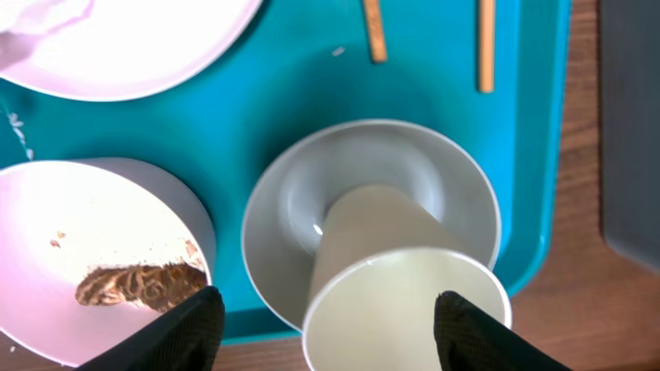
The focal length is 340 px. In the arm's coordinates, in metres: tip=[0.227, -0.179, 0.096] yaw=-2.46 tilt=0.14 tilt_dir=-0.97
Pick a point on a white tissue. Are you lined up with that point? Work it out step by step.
White tissue: at (31, 17)
Where the gripper would land: (328, 192)
Offset right in the image ≈ -0.141 m
Offset up in the image ≈ 0.088 m
Image right, in the arm's axes = (cos(yaw), sin(yaw)) = (cos(-2.46), sin(-2.46)) = (-0.777, -0.630)
Image up, in the arm's axes = (-sin(yaw), cos(yaw)) = (0.630, -0.777)
Move = offset right × image right + offset up × image up = -0.141 × (-0.777, -0.630) + 0.088 × (0.630, -0.777) = (0.165, 0.020) m
New position = tip + move = (0.227, -0.179) + (0.165, 0.020) = (0.392, -0.159) m
Distance to move = √(0.165² + 0.020²) = 0.166 m
Lined up (within 0.02 m)? 0.166 ≥ 0.02, so no
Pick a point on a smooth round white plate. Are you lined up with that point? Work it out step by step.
Smooth round white plate: at (140, 44)
Where the gripper would land: (328, 192)
Offset right in the image ≈ -0.093 m
Offset up in the image ≈ 0.076 m
Image right, in the arm's axes = (cos(yaw), sin(yaw)) = (cos(-2.46), sin(-2.46)) = (-0.777, -0.630)
Image up, in the arm's axes = (-sin(yaw), cos(yaw)) = (0.630, -0.777)
Move = offset right × image right + offset up × image up = -0.093 × (-0.777, -0.630) + 0.076 × (0.630, -0.777) = (0.120, 0.000) m
New position = tip + move = (0.227, -0.179) + (0.120, 0.000) = (0.347, -0.179) m
Distance to move = √(0.120² + 0.000²) = 0.120 m
Lined up (within 0.02 m)? 0.120 ≥ 0.02, so no
